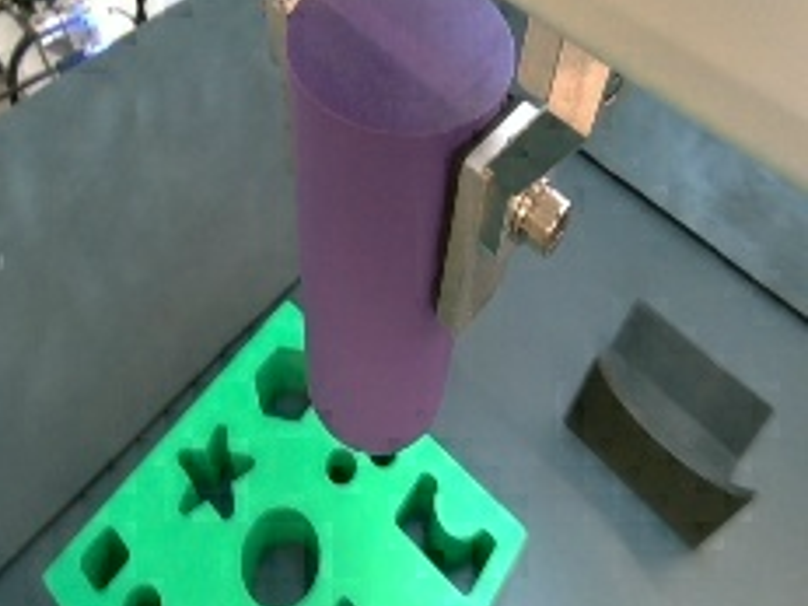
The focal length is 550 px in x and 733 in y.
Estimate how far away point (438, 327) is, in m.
0.145
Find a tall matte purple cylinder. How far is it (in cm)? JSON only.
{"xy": [379, 197], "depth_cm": 11.2}
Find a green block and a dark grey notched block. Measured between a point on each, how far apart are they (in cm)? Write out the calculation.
Green block: pixel (281, 562), depth ~ 39.6 cm
Dark grey notched block: pixel (673, 422), depth ~ 45.7 cm
Gap in the image plane ~ 32.8 cm
Depth gap = 45.7 - 39.6 = 6.1 cm
Distance = sqrt(gap in the image plane**2 + depth gap**2) = sqrt(32.8**2 + 6.1**2) = 33.4 cm
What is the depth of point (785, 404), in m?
0.466
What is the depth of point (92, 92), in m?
0.411
